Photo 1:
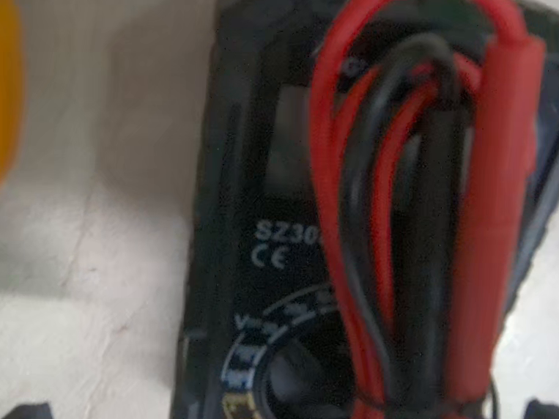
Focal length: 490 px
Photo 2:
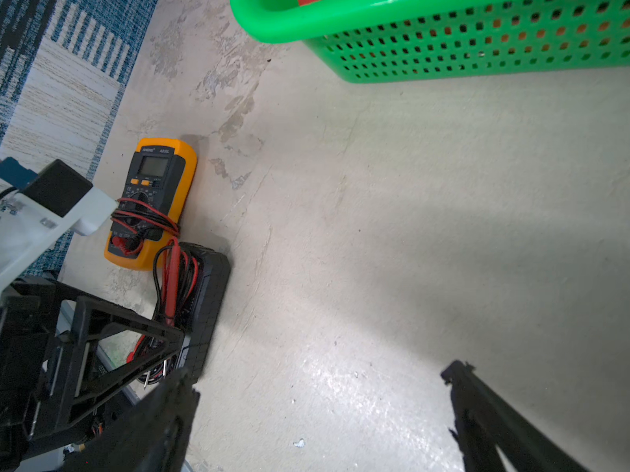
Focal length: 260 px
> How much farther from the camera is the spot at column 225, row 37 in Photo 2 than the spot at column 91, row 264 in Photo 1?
23.1cm
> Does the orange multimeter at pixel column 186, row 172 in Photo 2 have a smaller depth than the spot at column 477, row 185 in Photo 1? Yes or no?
No
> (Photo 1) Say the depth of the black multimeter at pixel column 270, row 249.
Approximately 8.8cm
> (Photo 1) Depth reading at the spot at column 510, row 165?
Approximately 6.2cm
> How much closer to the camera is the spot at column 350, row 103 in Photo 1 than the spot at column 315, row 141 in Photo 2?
17.3cm
